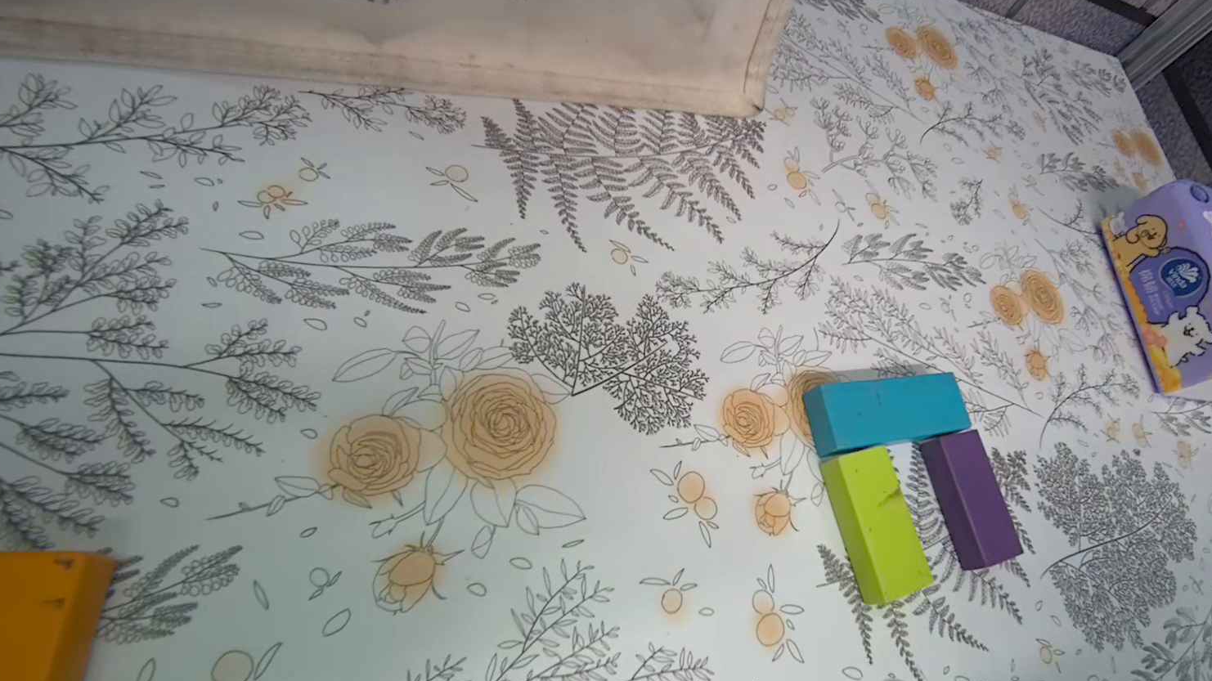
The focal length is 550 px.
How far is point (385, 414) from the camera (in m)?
0.190
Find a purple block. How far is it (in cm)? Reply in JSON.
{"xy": [955, 458], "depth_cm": 27.0}
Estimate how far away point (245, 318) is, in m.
0.183
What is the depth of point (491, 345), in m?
0.212
